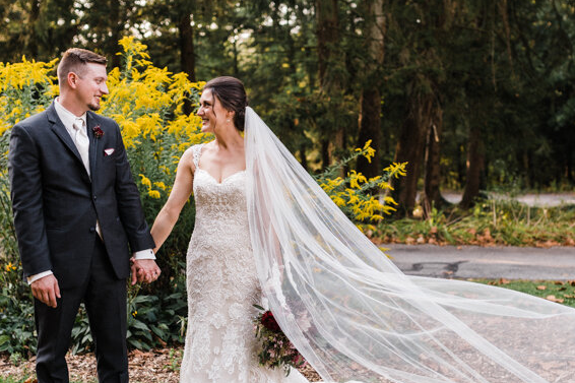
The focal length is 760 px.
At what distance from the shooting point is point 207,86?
4.63 meters

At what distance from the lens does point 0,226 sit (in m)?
6.96

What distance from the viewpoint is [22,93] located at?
7.23 meters

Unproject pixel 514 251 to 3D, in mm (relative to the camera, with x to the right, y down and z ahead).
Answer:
(3875, 1016, 12691)

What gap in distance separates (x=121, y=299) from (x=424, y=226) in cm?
1014

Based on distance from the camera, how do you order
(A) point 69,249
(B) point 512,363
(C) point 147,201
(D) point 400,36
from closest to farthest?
(B) point 512,363 → (A) point 69,249 → (C) point 147,201 → (D) point 400,36

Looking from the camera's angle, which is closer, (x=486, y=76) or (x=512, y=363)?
(x=512, y=363)

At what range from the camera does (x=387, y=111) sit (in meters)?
15.9

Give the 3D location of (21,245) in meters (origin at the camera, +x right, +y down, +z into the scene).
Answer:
(-1.39, 0.29, 4.12)

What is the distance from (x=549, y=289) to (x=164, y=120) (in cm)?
512

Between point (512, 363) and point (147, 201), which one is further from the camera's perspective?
point (147, 201)

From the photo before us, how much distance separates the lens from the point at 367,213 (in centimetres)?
758

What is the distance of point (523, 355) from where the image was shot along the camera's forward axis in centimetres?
362

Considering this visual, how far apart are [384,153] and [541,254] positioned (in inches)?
301

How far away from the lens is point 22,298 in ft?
23.3

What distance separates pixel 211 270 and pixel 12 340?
9.96ft

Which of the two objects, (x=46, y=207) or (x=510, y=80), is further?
(x=510, y=80)

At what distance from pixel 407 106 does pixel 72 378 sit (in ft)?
33.2

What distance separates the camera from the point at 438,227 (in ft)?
45.5

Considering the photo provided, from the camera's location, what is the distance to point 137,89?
280 inches

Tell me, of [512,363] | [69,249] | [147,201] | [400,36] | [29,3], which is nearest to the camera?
[512,363]

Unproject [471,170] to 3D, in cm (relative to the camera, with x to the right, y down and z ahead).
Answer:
(472, -55, 1924)

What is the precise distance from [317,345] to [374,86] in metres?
10.4
